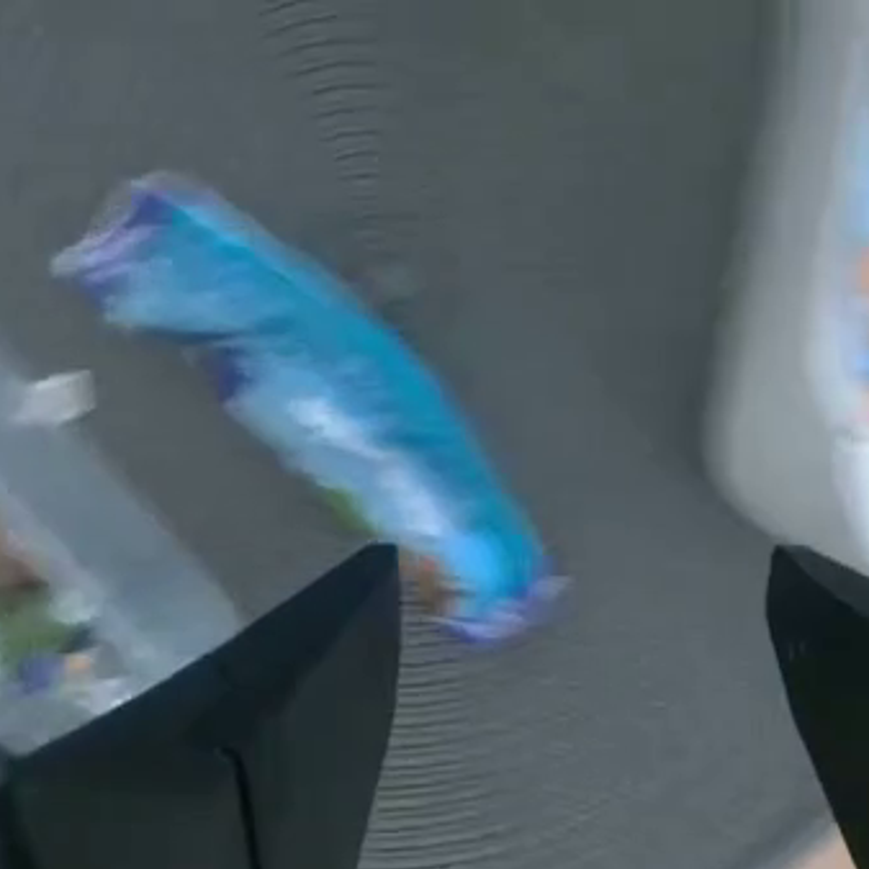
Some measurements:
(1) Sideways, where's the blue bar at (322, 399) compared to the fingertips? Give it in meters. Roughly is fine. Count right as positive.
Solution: -0.05
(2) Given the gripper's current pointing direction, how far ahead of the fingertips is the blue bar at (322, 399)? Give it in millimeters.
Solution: 83
